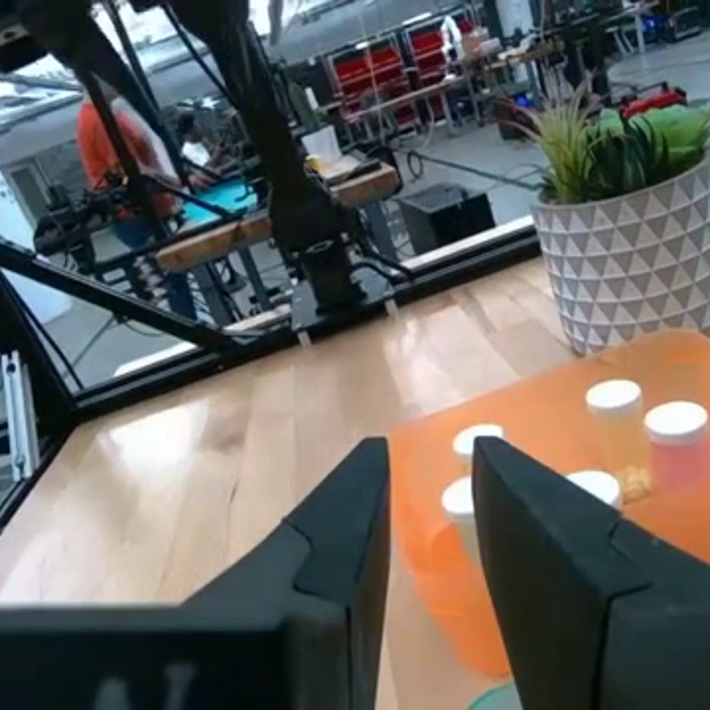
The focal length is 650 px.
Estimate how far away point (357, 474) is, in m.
0.09
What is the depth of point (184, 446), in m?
0.61
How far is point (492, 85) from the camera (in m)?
4.33
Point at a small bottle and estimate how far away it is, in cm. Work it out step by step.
Pixel: (679, 430)
Edge pixels: (651, 448), (709, 438)
Size in the image = √((709 - 651)² + (448 - 438)²) = 59 px
Actual size ≈ 2.5 cm
Depth = focal length · actual size / size in the image = 650 · 2.5 / 59 = 27.5 cm
